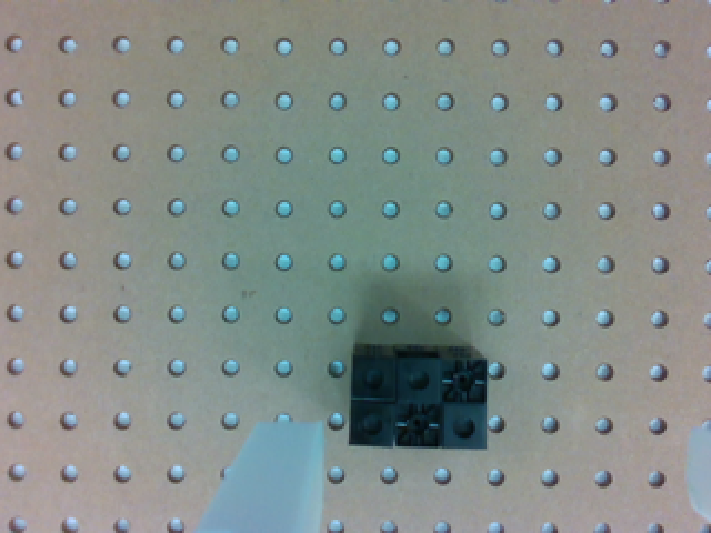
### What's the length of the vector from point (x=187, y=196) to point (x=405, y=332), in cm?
12.0 centimeters.

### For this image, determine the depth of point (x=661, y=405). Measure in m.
0.318 meters.

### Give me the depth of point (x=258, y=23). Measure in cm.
31.9 centimeters.

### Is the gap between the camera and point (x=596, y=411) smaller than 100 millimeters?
No.

